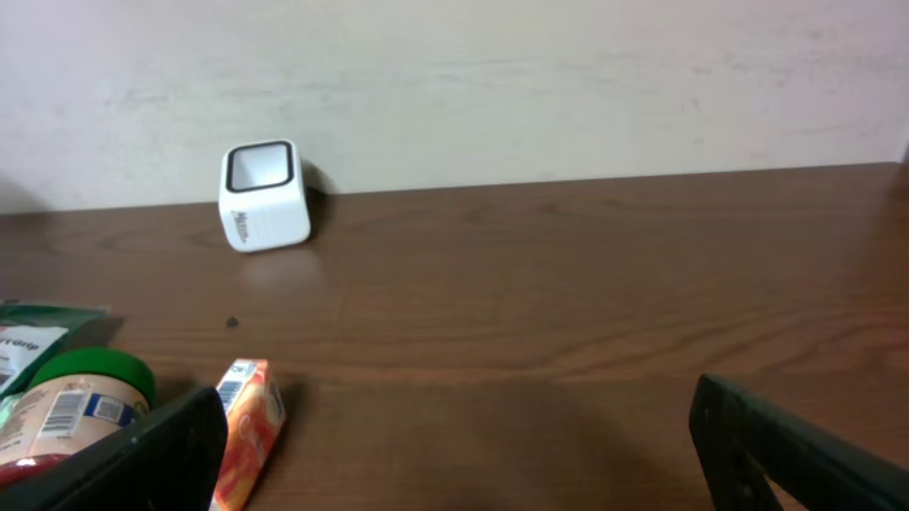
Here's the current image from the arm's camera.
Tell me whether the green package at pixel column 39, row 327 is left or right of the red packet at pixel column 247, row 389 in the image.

Left.

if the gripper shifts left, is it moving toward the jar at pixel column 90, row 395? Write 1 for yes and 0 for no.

1

